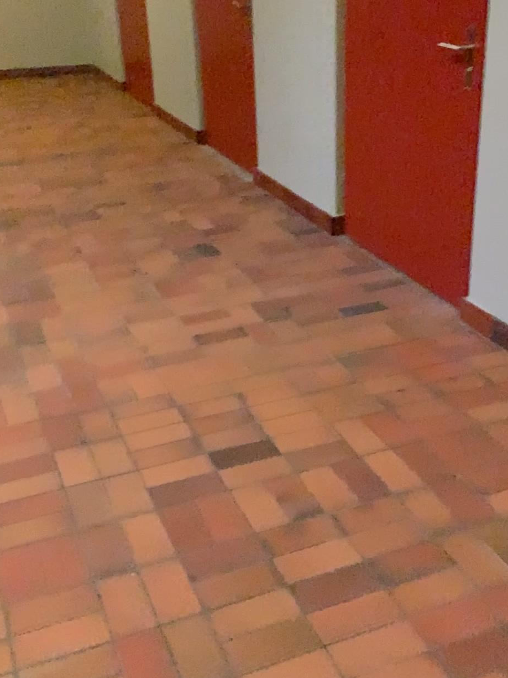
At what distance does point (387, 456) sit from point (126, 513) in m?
0.75

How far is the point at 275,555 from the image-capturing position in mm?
2156

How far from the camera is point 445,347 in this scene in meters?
3.14

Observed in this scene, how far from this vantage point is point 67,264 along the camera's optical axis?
4.07m

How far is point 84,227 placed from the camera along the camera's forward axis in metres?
4.56

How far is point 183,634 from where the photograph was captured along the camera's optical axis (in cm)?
193

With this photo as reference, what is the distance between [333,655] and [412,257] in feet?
7.18

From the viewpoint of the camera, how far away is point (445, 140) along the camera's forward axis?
10.9 feet

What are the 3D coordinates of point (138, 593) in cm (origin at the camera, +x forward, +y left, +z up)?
(205, 26, -58)

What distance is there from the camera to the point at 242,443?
2.63 metres

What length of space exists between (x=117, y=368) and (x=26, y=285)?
38.2 inches

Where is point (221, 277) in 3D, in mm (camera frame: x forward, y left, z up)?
(3859, 142, 269)

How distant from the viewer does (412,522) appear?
2249 millimetres

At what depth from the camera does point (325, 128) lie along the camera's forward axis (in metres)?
4.25

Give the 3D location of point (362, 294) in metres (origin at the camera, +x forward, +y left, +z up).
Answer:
(3.62, -0.45, 0.19)
